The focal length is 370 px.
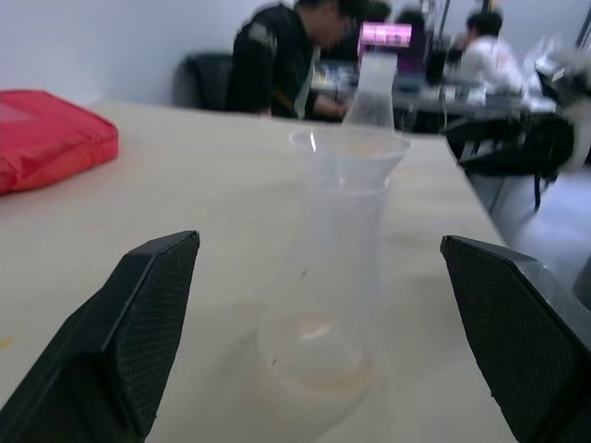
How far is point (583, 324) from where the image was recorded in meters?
0.060

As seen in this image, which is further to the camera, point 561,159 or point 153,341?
point 561,159

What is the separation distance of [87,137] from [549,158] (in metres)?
0.498

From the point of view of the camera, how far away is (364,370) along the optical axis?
0.215 m

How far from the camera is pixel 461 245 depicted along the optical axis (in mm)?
94

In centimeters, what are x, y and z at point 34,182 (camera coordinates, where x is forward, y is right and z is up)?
(39.0, -28.2, 4.5)

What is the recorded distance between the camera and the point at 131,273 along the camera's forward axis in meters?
0.069

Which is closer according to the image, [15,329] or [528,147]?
[15,329]

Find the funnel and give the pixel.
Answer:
(350,152)

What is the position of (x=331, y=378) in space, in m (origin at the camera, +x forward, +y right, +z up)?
(0.208, 0.021, -0.090)

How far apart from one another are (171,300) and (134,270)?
0.013 m

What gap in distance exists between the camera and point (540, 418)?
63mm

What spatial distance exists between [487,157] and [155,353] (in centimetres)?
33.9

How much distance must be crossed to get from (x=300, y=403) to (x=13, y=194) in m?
0.371

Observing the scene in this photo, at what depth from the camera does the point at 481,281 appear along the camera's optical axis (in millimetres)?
81

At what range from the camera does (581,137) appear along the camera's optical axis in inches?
12.08

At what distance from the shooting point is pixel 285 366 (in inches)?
8.28
